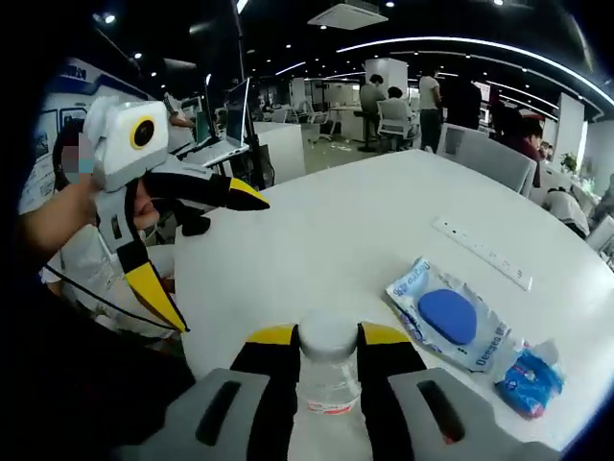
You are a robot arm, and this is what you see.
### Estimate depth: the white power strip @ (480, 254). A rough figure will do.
14 in

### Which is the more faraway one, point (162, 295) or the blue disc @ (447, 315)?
the blue disc @ (447, 315)

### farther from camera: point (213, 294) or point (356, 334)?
point (213, 294)

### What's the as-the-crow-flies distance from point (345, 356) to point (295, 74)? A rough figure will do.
254 in

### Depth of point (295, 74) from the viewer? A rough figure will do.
176 in

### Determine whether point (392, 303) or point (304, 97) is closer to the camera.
point (392, 303)

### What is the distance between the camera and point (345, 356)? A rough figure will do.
4 in

